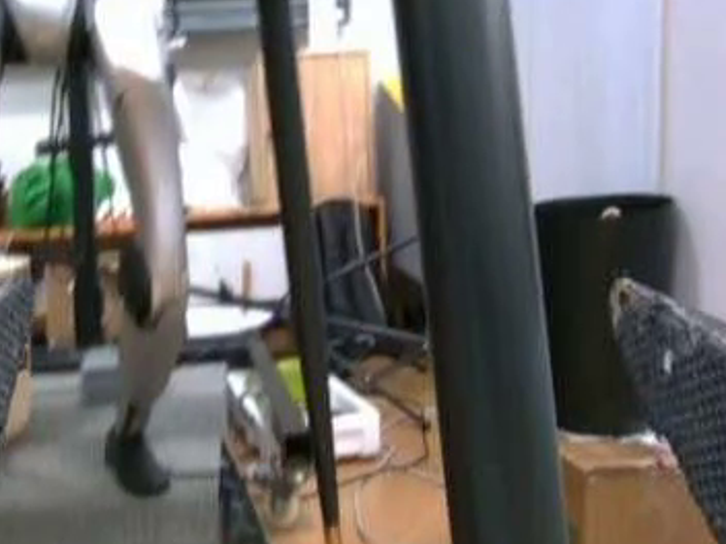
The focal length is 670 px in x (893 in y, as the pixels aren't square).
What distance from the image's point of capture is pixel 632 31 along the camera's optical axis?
1.146 meters

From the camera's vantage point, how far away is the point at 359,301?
2.161 m

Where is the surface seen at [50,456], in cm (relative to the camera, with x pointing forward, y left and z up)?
(118.2, 59.4, -26.4)

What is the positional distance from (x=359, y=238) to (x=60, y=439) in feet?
4.102

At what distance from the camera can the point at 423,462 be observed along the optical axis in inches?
58.92

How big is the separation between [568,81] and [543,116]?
99 mm

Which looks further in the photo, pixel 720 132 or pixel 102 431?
pixel 102 431

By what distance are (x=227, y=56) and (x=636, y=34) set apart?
165.1 centimetres

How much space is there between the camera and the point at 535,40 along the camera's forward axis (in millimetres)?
1431

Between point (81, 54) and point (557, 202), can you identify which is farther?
point (557, 202)

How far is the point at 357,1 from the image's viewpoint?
2.553 metres

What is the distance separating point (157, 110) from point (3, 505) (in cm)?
55.3

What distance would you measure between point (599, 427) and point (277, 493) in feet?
1.798

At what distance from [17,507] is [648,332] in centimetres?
111.3

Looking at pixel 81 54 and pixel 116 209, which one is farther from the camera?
pixel 116 209

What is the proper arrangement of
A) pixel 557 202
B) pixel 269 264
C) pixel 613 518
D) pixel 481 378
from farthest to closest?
pixel 269 264, pixel 557 202, pixel 613 518, pixel 481 378

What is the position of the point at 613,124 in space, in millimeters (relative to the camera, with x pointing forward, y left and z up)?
(1204, -413, 187)

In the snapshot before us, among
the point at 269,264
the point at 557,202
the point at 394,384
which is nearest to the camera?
the point at 557,202

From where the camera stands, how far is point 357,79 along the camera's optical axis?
7.682 feet

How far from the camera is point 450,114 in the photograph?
0.894 feet

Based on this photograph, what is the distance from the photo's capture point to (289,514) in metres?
1.220

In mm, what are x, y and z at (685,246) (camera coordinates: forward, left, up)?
(1049, -459, 28)

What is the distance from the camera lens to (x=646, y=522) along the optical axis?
944 mm
